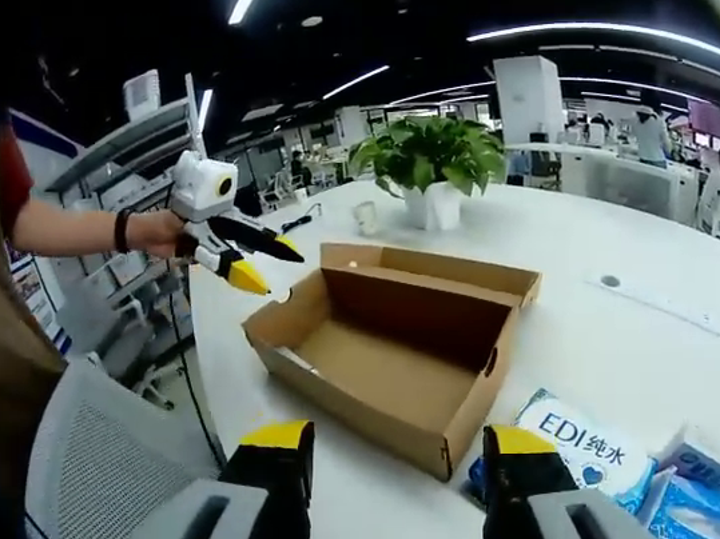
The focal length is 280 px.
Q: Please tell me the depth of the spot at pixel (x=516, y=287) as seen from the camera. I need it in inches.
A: 14.4 inches.
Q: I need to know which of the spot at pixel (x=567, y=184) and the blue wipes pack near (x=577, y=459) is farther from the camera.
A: The spot at pixel (x=567, y=184).
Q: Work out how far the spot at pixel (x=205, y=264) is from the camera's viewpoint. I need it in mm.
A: 282 millimetres.
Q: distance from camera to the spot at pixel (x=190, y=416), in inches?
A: 51.5 inches.
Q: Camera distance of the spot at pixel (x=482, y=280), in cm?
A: 40.4 centimetres.
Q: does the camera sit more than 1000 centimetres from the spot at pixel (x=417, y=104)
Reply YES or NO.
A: NO.
